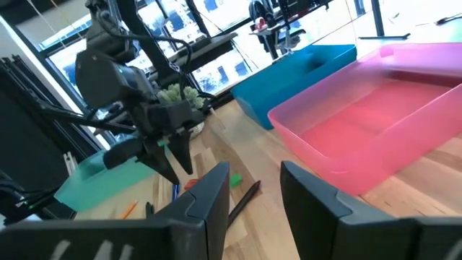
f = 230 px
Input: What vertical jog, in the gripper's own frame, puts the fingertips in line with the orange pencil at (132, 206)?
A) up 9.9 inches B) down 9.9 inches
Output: B)
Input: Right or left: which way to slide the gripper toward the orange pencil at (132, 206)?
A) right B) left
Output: B)
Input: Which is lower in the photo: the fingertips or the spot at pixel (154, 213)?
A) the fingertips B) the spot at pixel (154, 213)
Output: B)
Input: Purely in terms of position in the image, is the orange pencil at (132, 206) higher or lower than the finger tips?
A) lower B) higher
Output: A)
